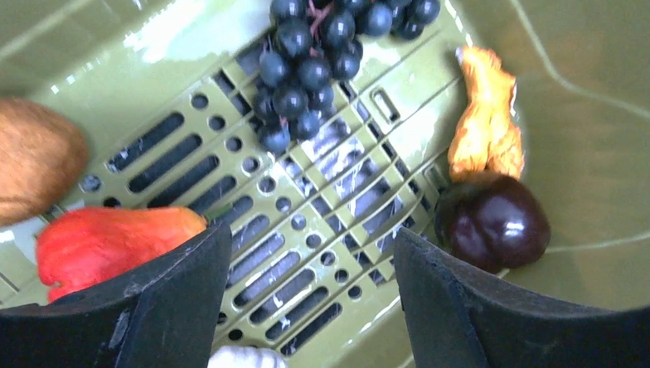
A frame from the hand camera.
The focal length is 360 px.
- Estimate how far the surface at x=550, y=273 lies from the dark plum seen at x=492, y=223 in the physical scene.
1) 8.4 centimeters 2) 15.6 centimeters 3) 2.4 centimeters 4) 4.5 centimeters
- 4
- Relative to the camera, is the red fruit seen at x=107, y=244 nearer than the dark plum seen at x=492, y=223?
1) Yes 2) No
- 1
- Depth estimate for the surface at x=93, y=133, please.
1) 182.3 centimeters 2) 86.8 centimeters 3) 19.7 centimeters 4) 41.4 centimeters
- 3
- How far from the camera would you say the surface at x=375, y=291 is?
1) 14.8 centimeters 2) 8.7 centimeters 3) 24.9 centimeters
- 3
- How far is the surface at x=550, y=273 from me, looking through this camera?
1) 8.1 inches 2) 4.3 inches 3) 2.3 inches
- 1
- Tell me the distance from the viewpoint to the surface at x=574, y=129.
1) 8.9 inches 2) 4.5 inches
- 1
